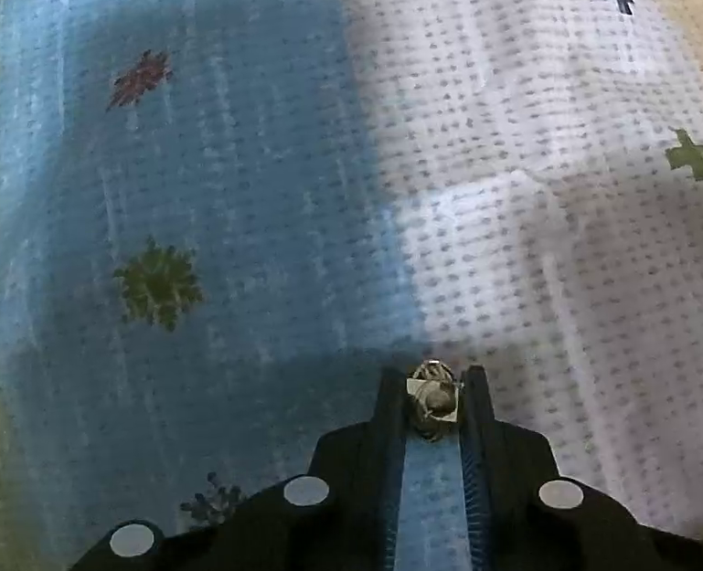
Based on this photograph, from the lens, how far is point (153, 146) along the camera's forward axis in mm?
134

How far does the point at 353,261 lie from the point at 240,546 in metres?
0.072

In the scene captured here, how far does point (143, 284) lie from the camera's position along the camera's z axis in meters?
0.128

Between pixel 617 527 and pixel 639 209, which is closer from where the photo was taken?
pixel 617 527

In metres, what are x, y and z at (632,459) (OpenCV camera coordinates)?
(0.065, 0.043, 0.117)

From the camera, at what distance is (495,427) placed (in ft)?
0.316

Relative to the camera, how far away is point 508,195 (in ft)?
0.423

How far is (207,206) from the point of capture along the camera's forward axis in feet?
0.429

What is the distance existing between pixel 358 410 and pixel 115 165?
0.085 metres

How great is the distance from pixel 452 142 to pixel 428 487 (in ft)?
0.267

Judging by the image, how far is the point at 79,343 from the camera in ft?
0.415

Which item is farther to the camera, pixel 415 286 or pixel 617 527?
pixel 415 286

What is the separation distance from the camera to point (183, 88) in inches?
5.38

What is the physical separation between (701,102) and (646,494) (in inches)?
4.36

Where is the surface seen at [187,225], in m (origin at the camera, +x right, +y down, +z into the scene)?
(-0.039, -0.014, 0.130)

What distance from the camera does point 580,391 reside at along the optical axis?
12.0 cm

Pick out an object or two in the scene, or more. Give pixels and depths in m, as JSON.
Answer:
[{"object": "striped cloth", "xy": [238, 59], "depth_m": 0.138}, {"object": "small gold earring", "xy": [431, 394], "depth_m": 0.119}]
